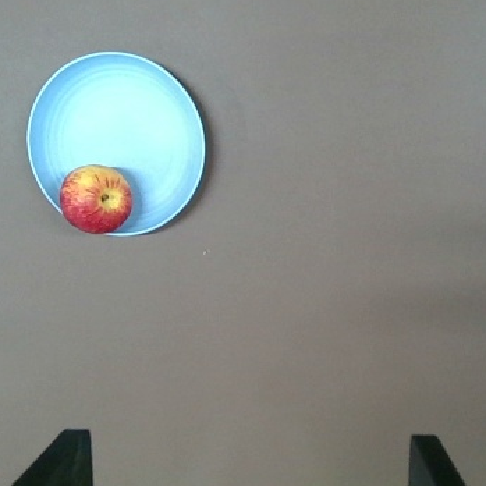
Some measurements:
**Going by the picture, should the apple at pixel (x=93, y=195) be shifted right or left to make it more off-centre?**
Left

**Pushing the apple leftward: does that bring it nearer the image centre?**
No

